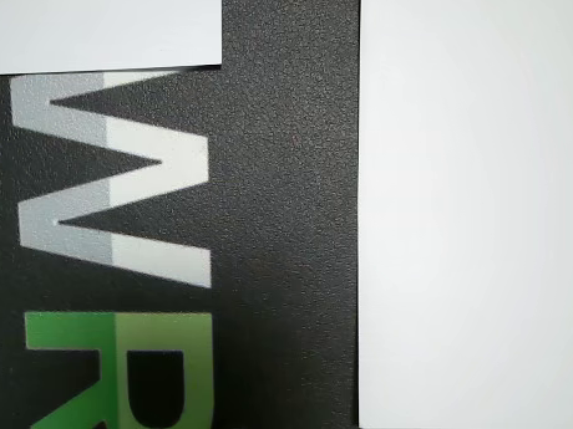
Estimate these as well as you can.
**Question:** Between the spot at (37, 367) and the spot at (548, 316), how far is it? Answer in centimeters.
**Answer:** about 12.1 centimeters

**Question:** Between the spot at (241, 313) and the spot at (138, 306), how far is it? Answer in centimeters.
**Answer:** about 2.5 centimeters

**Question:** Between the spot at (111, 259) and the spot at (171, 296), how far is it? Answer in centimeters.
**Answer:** about 1.7 centimeters

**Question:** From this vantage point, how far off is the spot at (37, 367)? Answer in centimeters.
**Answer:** about 9.9 centimeters

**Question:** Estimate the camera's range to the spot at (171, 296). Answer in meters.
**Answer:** about 0.100 meters

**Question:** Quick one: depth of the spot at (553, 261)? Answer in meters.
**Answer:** about 0.101 meters

